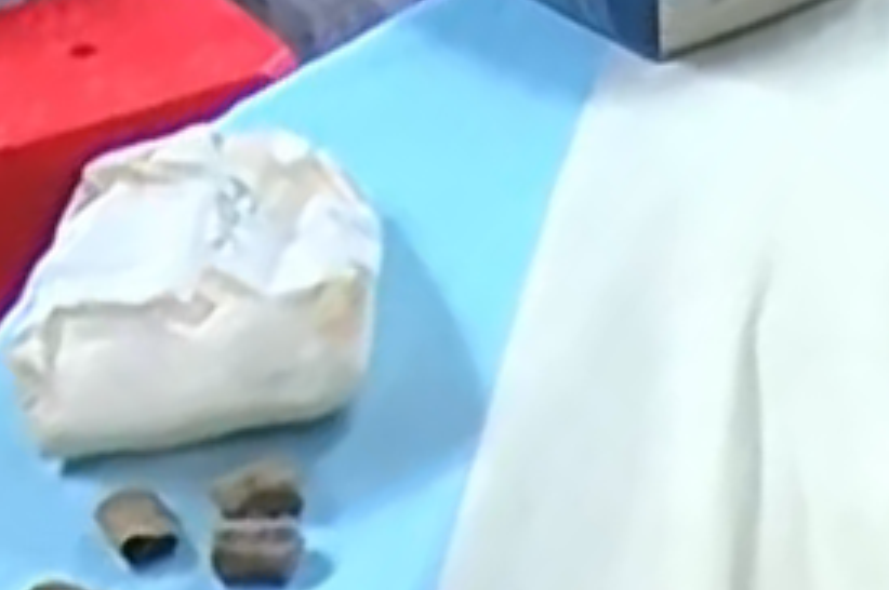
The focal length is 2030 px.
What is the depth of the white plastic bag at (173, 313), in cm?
64.9
